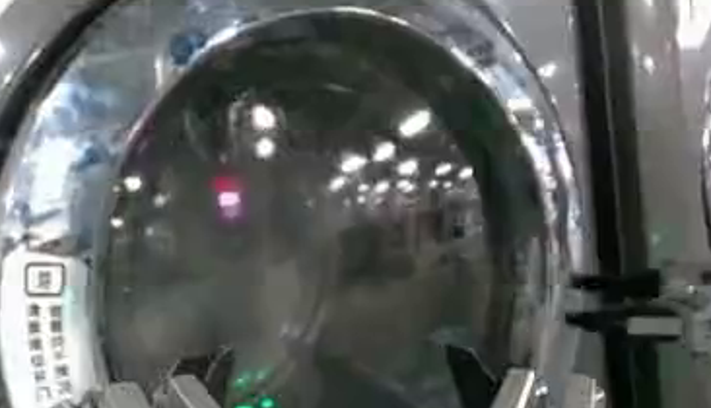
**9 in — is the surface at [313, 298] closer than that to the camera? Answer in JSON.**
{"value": false}

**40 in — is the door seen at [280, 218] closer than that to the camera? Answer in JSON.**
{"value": true}

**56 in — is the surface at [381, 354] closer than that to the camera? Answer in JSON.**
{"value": true}

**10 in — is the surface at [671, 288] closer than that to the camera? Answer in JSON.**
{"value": false}

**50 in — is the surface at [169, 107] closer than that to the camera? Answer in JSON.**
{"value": true}

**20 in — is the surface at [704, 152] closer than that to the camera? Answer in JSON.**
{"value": false}

